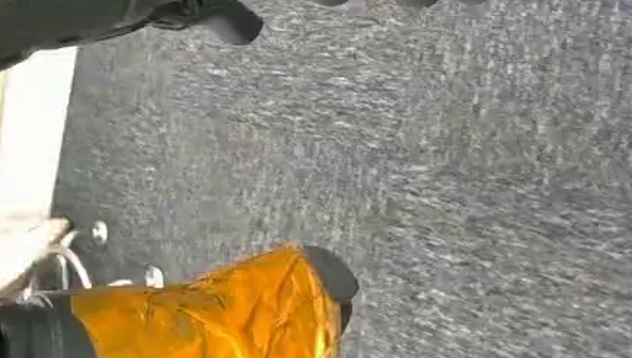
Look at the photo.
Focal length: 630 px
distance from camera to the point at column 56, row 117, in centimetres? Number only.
118.0
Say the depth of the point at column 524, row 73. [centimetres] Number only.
57.0
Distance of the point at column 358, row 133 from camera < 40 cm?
No.
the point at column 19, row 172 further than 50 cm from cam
Yes.
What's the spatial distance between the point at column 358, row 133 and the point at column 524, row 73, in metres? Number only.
0.200
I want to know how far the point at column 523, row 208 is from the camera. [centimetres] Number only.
56.4
